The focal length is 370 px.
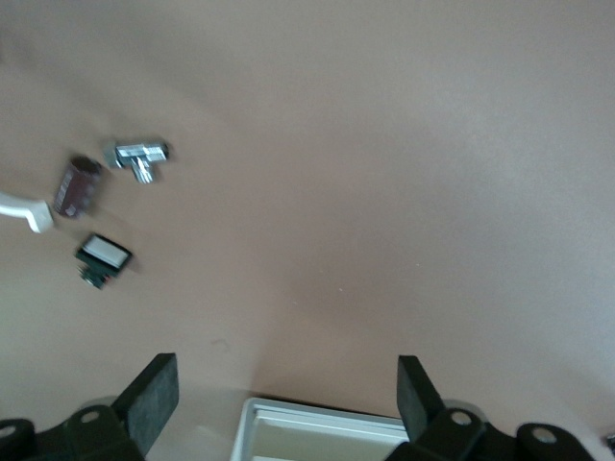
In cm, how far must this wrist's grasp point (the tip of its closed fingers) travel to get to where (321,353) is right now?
35.7

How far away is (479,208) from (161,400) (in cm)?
36.5

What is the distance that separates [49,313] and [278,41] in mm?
438

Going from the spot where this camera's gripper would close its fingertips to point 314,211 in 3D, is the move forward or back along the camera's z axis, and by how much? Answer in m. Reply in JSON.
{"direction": "forward", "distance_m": 0.240}

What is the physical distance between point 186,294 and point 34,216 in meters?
0.181

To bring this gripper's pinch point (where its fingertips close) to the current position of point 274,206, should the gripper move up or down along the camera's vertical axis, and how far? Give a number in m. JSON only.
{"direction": "up", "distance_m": 0.092}

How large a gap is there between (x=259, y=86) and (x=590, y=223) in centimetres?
38.2

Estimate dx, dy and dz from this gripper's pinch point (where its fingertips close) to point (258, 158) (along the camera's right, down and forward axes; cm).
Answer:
(-4.3, -13.9, 21.2)

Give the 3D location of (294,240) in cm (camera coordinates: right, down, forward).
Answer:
(-1.8, 0.7, 42.2)

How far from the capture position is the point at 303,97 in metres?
0.347

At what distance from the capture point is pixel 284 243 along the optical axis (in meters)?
0.423

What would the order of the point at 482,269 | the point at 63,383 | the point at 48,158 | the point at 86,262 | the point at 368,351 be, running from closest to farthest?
the point at 48,158 < the point at 86,262 < the point at 482,269 < the point at 368,351 < the point at 63,383

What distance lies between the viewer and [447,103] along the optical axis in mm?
348

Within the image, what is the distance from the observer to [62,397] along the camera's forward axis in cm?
55.2

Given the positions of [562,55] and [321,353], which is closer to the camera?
[562,55]

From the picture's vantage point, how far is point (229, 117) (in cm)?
35.6

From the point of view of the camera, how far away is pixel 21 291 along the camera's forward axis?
45.9 cm

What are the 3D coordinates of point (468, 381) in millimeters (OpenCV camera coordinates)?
(227, 212, 532)

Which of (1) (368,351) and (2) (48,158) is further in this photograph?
(1) (368,351)

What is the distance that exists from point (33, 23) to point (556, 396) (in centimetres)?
76.9

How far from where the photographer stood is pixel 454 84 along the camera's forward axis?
341 mm

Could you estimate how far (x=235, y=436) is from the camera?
0.595m

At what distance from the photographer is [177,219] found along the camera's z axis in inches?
16.13

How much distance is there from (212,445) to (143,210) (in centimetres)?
42.6

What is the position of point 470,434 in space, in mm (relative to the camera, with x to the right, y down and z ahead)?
(42, 53, 97)

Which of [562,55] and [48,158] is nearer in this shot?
[562,55]

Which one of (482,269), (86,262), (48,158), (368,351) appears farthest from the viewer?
(368,351)
